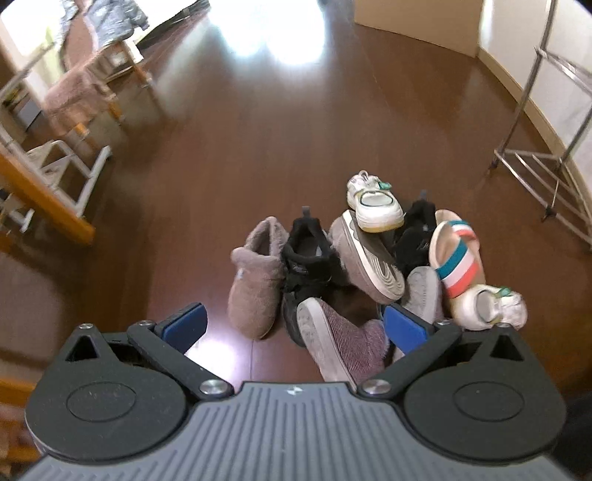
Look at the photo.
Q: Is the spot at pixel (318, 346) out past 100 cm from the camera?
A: nope
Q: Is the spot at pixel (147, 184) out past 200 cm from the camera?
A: nope
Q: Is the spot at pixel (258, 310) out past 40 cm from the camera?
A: yep
